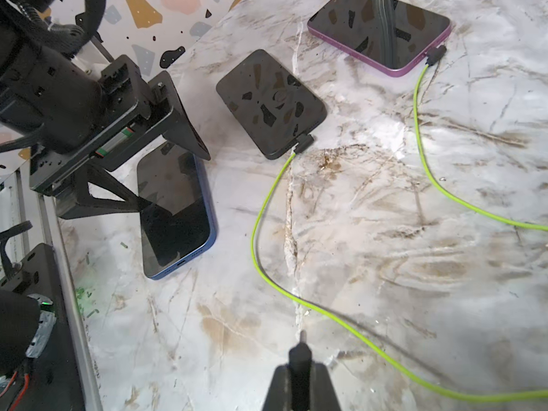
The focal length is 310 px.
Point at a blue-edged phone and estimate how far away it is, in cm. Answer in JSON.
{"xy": [175, 212], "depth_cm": 29.0}
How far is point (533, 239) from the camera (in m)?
0.177
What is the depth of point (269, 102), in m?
0.313
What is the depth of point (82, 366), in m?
0.252
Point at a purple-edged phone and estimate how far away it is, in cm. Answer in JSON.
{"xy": [379, 29], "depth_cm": 30.2}
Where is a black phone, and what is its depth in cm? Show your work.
Position in the image: (271, 103)
Endpoints: (243, 128), (300, 81)
Span in the image = √((300 − 243)² + (128 − 81)²) = 74 px
Actual span ≈ 7.2 cm
Depth = focal length × actual span ÷ span in the image = 310 × 7.2 ÷ 74 = 30.2 cm
